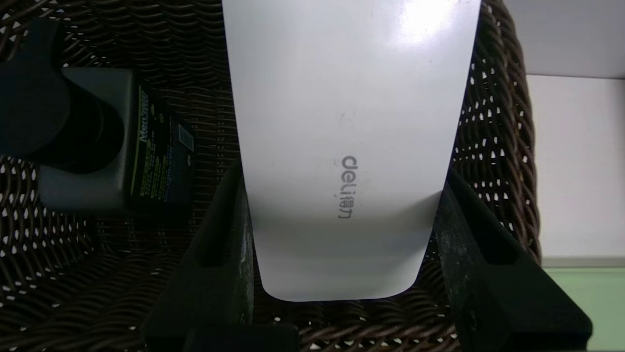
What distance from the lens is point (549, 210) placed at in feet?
0.916

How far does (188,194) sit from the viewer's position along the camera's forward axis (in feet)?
0.732

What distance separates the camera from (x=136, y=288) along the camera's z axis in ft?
0.634

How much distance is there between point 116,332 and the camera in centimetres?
15.2

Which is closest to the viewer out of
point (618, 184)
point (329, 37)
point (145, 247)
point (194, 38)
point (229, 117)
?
point (329, 37)

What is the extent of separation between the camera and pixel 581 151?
0.299 metres

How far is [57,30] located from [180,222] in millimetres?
147

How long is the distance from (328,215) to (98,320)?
131mm

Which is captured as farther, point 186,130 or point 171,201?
point 186,130

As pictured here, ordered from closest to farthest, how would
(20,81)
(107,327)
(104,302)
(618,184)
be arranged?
(20,81)
(107,327)
(104,302)
(618,184)

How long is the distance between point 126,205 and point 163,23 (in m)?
0.125

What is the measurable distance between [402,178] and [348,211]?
2.1 cm

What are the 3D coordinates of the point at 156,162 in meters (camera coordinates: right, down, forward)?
(-0.078, -0.007, 0.167)

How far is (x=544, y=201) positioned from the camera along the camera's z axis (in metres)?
0.281

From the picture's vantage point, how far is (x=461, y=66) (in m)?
0.093

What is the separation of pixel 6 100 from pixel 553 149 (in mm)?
370

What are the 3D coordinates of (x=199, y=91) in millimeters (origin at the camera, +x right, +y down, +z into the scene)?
(-90, -67, 265)

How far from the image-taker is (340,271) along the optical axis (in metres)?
0.132

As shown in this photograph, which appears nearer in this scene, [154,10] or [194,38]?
[154,10]

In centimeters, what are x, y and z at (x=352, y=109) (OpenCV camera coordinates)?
(1.2, -1.9, 9.8)

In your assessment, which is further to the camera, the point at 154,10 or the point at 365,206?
the point at 154,10

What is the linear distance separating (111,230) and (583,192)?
385 mm

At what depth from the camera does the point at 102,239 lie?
0.238 metres
